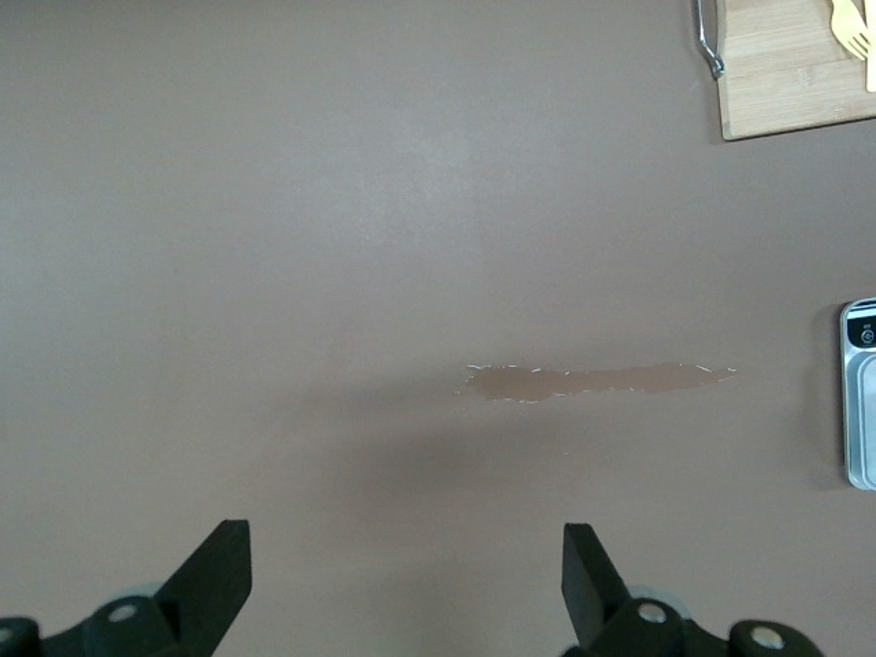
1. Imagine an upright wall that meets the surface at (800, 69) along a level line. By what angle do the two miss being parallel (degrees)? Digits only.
86
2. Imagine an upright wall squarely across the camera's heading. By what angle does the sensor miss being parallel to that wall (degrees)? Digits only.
82
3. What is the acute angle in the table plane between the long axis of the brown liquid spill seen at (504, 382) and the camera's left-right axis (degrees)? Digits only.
1
